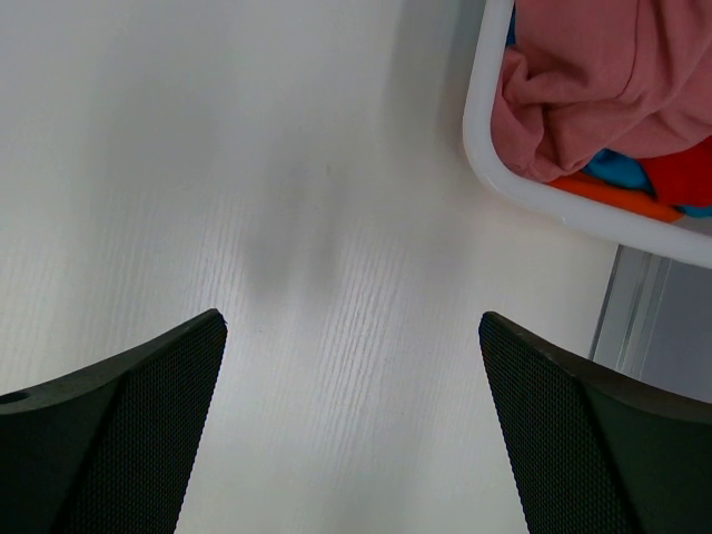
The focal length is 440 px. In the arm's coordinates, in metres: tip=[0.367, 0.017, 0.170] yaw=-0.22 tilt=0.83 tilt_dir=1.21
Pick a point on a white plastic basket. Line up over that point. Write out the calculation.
White plastic basket: at (477, 111)
Going straight down, the gripper lands at: (317, 279)
Gap right in the picture ~ 0.068 m
Gap up in the picture ~ 0.089 m
Picture right, in the arm's axes = (cos(yaw), sin(yaw)) = (cos(-0.22), sin(-0.22)) = (0.976, -0.218)
Picture up, in the arm's axes = (-sin(yaw), cos(yaw)) = (0.218, 0.976)
Move = gap right * picture right + gap up * picture up = 0.068 * (0.976, -0.218) + 0.089 * (0.218, 0.976) = (0.086, 0.072) m
New position = tip + move = (0.367, 0.017) + (0.086, 0.072) = (0.453, 0.089) m
Length of the move = sqrt(0.086**2 + 0.072**2) = 0.112 m
Lined up already (within 0.02 m)? 0.112 >= 0.02, so no
